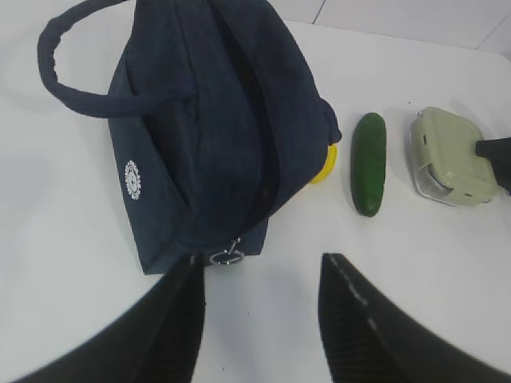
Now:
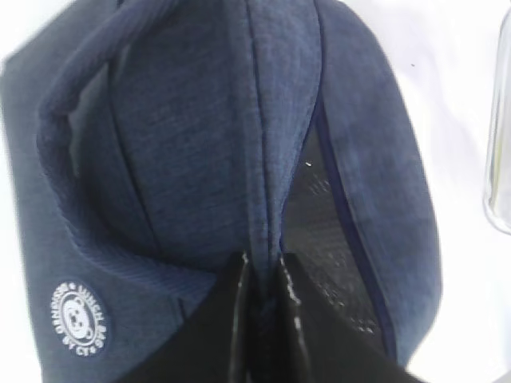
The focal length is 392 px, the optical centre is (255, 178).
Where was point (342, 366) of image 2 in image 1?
on the gripper
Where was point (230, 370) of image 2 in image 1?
on the gripper
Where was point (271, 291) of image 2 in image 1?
on the gripper
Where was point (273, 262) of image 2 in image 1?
on the gripper
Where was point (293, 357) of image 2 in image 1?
on the gripper
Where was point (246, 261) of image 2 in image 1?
on the gripper
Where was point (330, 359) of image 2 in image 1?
on the gripper
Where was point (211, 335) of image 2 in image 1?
on the gripper
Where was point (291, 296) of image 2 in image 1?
on the gripper
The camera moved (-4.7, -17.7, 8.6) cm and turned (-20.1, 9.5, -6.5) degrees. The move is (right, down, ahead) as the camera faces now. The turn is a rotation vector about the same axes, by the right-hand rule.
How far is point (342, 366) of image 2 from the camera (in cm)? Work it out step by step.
In image 1: it moves with the camera, so can't triangulate
Depth by eye ≈ 6.5 cm
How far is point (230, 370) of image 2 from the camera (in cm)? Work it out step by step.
In image 1: it moves with the camera, so can't triangulate
Depth by eye ≈ 6.4 cm
